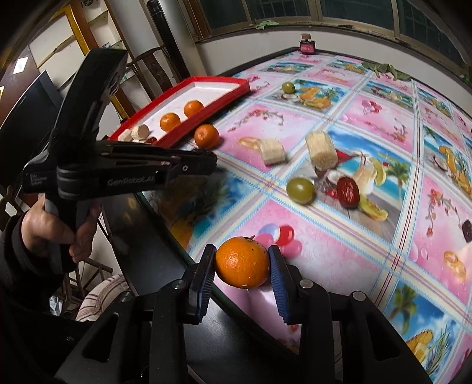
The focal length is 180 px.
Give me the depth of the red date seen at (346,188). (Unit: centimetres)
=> Maybe 14.4 cm.
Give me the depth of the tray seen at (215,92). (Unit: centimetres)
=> Maybe 35.0 cm.
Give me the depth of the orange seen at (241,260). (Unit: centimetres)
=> Maybe 9.9 cm.
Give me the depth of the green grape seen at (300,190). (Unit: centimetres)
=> Maybe 15.2 cm.
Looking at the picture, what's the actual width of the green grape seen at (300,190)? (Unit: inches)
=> The green grape seen at (300,190): about 1.1 in.
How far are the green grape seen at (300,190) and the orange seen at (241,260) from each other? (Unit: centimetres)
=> Roughly 8.6 cm in a straight line.
